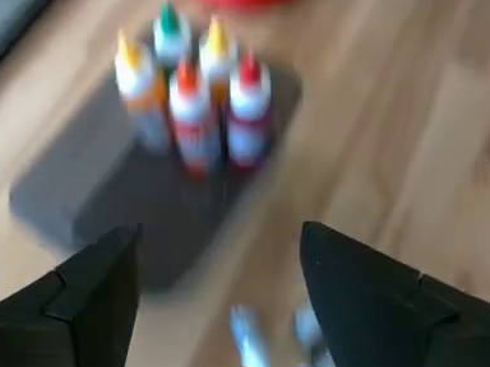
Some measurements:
The axial distance from the jaws to the bottle located at <139, 77> is 0.194 meters.
The side of the gripper that the bottle located at <139, 77> is on is the left.
In the gripper frame, the vertical correction needed to align with the bottle located at <139, 77> is 0.019 meters up.
